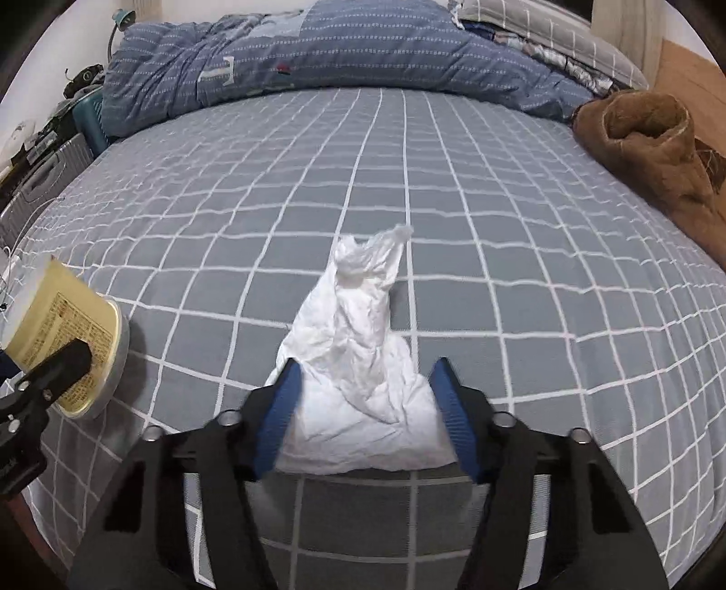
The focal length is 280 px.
What distance separates the crumpled white tissue located at [359, 363] from the grey checked bedsheet located at [454, 191] in cm? A rough figure will do. Format: JSON
Answer: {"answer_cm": 20}
how far apart the spot at [279, 161] and the spot at [187, 410]
[cm] A rough figure will do. Format: JSON
Answer: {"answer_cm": 27}
If I'm looking through this camera, how far away is the spot at [414, 336] in cm? A rough figure will do. Format: JSON
Answer: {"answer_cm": 14}
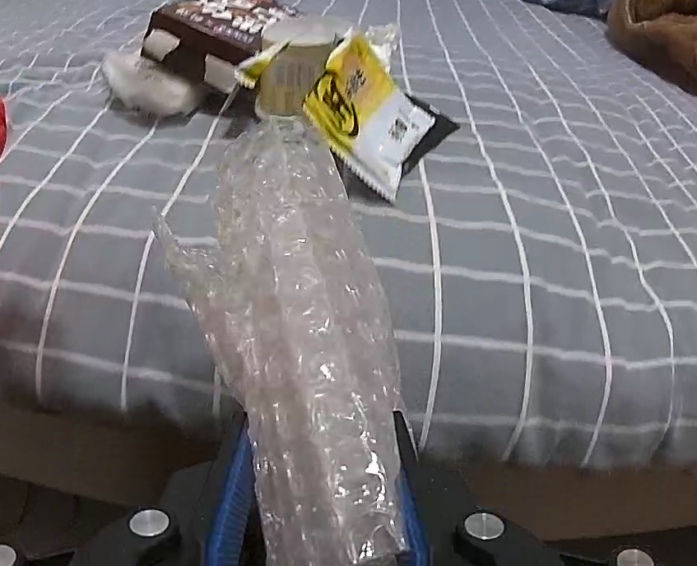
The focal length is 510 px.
What distance separates the yellow snack wrapper located at [360, 99] from the grey checked bed located at [598, 230] in cm? A rough figure will do. Format: JSON
Answer: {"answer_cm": 17}
how far apart the spot at [517, 71] and the spot at [439, 310]
[cm] A rough figure will do. Format: JSON
Answer: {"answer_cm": 38}
If I'm looking through this camera, how far away is the grey checked bed located at [598, 230] in cm? A rough figure will do. Format: JSON
Answer: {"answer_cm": 30}
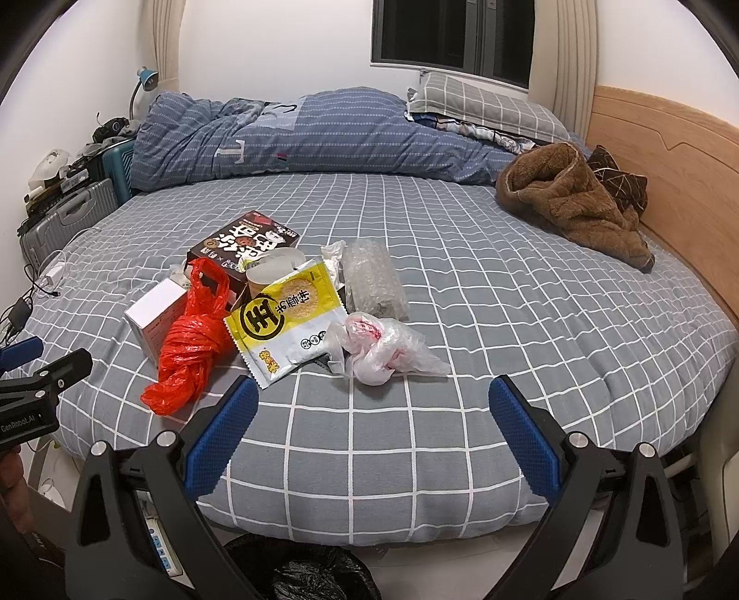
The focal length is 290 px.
What distance separates the spot at [602, 257] from the yellow wrapper located at [287, 319] in cm? A rough figure will do. Format: JSON
Answer: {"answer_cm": 65}
how far apart the brown fleece garment located at [573, 203] and the spot at [398, 117]
[cm] A rough figure will do. Format: JSON
Answer: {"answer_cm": 62}
If I'm looking through this camera, how far away is the brown fleece garment located at [573, 203] in cm? A rough figure will do. Format: JSON
Answer: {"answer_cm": 54}
